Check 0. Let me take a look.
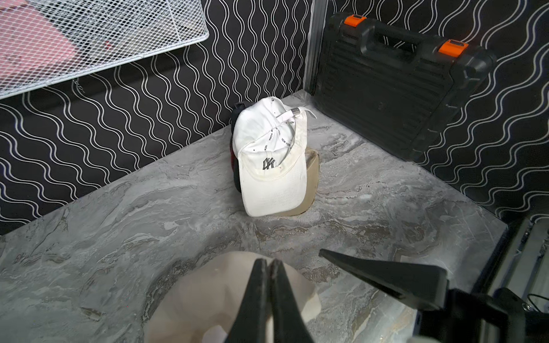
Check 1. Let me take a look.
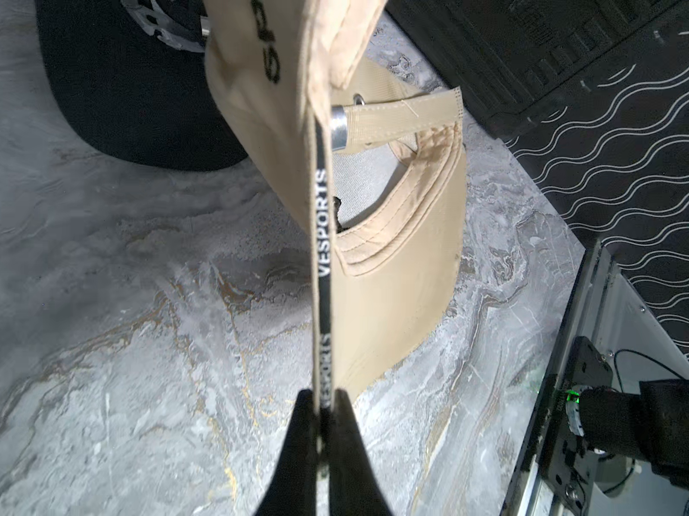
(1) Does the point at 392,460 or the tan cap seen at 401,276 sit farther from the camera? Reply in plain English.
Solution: The more distant is the point at 392,460.
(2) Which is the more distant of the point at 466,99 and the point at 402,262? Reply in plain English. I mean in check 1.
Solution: I'd go with the point at 466,99.
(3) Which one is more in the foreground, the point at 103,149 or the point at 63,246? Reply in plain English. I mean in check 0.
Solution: The point at 63,246 is closer to the camera.
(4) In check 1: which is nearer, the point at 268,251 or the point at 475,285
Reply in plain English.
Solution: That's the point at 268,251.
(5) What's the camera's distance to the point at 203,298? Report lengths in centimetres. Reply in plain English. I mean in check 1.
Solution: Roughly 23.1 centimetres from the viewpoint.
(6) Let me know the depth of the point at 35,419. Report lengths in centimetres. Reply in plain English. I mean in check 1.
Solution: 17.2 centimetres.
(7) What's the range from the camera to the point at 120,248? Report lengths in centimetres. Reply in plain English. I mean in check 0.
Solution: The point at 120,248 sits about 42.9 centimetres away.
